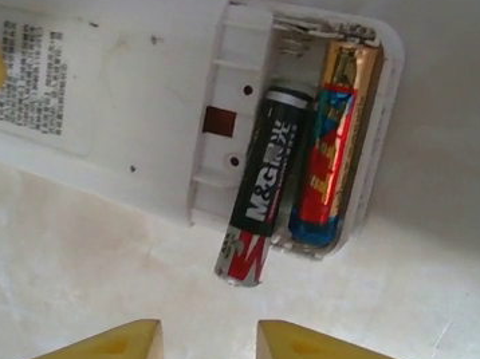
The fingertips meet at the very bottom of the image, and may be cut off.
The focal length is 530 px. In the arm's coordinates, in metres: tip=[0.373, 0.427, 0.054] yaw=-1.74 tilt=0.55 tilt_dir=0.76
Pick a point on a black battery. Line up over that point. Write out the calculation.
Black battery: at (260, 181)
Where the gripper would land: (281, 270)
Offset right in the image ≈ 0.002 m
Offset up in the image ≈ 0.026 m
Image right, in the arm's axes = (cos(yaw), sin(yaw)) = (cos(-1.74), sin(-1.74)) = (-0.168, -0.986)
Image up, in the arm's axes = (-sin(yaw), cos(yaw)) = (0.986, -0.168)
Move = offset right × image right + offset up × image up = 0.002 × (-0.168, -0.986) + 0.026 × (0.986, -0.168) = (0.025, -0.006) m
New position = tip + move = (0.373, 0.427) + (0.025, -0.006) = (0.398, 0.421) m
Length of the move = √(0.025² + (-0.006)²) = 0.026 m
Lined up before the move (within 0.02 m)? 0.026 ≥ 0.02, so no
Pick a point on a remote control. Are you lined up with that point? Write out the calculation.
Remote control: at (113, 101)
Where the gripper would land: (281, 270)
Offset right in the image ≈ -0.034 m
Offset up in the image ≈ 0.041 m
Image right, in the arm's axes = (cos(yaw), sin(yaw)) = (cos(-1.74), sin(-1.74)) = (-0.168, -0.986)
Image up, in the arm's axes = (-sin(yaw), cos(yaw)) = (0.986, -0.168)
Move = offset right × image right + offset up × image up = -0.034 × (-0.168, -0.986) + 0.041 × (0.986, -0.168) = (0.046, 0.027) m
New position = tip + move = (0.373, 0.427) + (0.046, 0.027) = (0.419, 0.454) m
Length of the move = √(0.046² + 0.027²) = 0.053 m
Lined up (within 0.02 m)? 0.053 ≥ 0.02, so no
